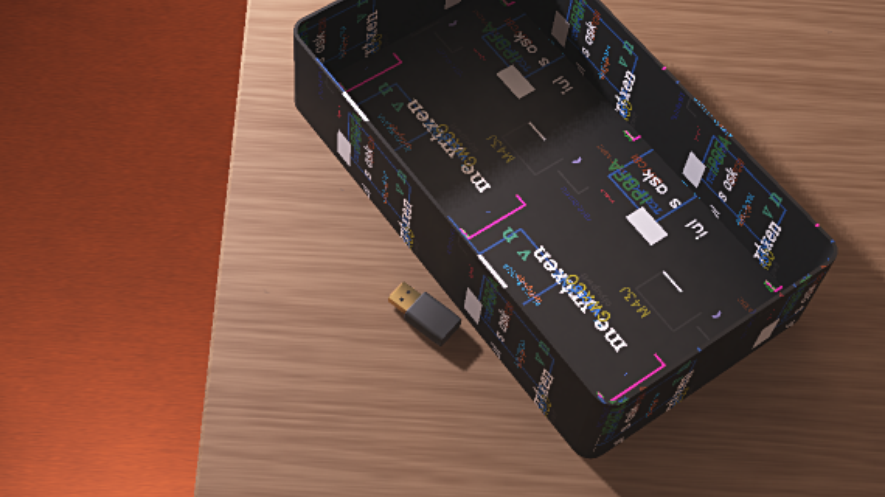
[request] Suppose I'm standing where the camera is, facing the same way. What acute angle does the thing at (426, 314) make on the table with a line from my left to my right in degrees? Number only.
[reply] 39
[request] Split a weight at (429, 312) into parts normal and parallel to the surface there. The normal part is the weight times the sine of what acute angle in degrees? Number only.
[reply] 90
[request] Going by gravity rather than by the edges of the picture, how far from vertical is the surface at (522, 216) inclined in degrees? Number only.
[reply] 90
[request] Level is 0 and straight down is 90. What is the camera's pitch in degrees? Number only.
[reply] 59
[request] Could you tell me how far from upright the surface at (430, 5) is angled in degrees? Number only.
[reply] 0
